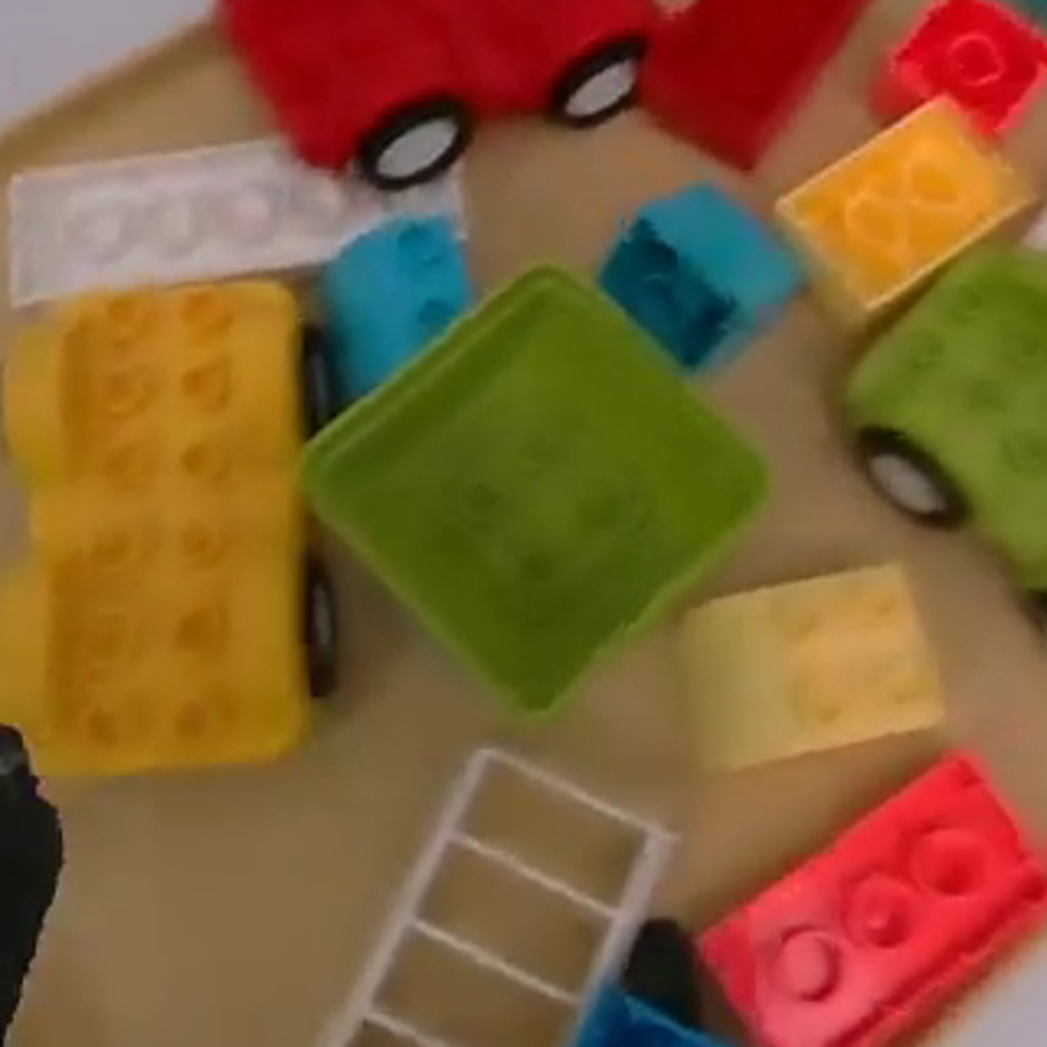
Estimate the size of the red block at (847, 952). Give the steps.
Actual span ~ 6.3 cm
Edge pixels: (747, 1025), (1020, 828)
Span in pixels = sqrt((1020 - 747)**2 + (1025 - 828)**2) = 337 px
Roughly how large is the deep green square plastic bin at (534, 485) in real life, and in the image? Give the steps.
Actual span ~ 6.4 cm
Edge pixels: (407, 601), (666, 359)
Span in pixels = sqrt((666 - 407)**2 + (601 - 359)**2) = 354 px
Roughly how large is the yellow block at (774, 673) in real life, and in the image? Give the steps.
Actual span ~ 4.8 cm
Edge pixels: (687, 691), (928, 643)
Span in pixels = sqrt((928 - 687)**2 + (691 - 643)**2) = 246 px
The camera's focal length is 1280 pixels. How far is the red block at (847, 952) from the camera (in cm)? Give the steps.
Distance = focal length * actual span / span in pixels = 1280 * 6.3 / 337 = 23.9 cm
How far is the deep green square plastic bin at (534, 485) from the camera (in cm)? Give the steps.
Distance = focal length * actual span / span in pixels = 1280 * 6.4 / 354 = 23.1 cm
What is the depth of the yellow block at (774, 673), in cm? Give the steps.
Distance = focal length * actual span / span in pixels = 1280 * 4.8 / 246 = 25.0 cm
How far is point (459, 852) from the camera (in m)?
0.247
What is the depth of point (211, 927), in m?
0.241
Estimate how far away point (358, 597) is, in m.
0.267
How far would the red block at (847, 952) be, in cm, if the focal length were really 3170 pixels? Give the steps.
Distance = focal length * actual span / span in pixels = 3170 * 6.3 / 337 = 59.3 cm
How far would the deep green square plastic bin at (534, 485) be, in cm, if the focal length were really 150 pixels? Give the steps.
Distance = focal length * actual span / span in pixels = 150 * 6.4 / 354 = 2.7 cm
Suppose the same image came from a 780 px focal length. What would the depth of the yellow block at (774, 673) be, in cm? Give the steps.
Distance = focal length * actual span / span in pixels = 780 * 4.8 / 246 = 15.2 cm
